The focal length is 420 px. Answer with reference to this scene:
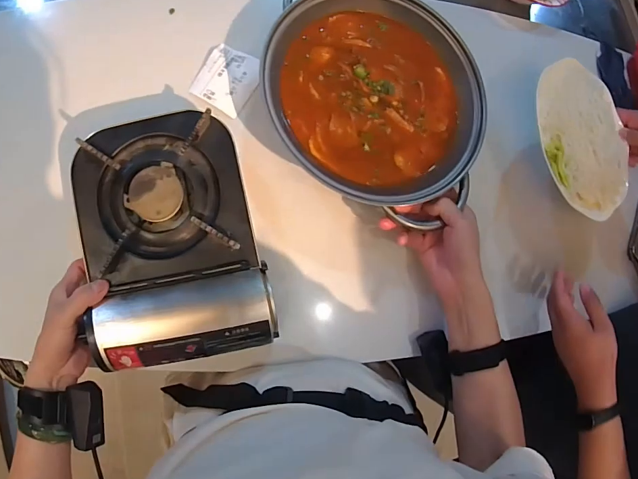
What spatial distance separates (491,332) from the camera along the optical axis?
39.4 centimetres

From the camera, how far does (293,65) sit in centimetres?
42.9

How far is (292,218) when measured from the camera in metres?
0.456

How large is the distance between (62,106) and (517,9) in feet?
2.376

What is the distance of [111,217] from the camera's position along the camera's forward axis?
367 millimetres

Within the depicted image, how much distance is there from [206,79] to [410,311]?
1.164 ft

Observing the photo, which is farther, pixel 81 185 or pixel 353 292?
pixel 353 292

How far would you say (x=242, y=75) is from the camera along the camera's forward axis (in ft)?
1.451

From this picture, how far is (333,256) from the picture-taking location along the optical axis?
46.2cm

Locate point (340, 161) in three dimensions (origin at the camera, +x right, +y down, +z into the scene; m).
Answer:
(0.024, -0.081, 0.431)

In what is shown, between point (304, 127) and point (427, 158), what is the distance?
0.474 feet

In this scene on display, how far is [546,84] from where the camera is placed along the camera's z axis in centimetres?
42.1

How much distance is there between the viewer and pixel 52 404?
0.319 m

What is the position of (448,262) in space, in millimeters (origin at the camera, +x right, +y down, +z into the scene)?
(136, 25, 419)

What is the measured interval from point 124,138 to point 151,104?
0.248 ft

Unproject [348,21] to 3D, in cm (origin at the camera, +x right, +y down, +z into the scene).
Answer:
(4.2, -25.4, 44.0)

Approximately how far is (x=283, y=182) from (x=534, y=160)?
0.355m

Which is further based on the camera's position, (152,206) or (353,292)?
(353,292)

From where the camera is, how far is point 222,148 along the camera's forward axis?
0.388m

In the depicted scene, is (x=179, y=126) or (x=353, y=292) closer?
(x=179, y=126)

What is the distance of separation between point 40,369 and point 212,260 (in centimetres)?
20.8
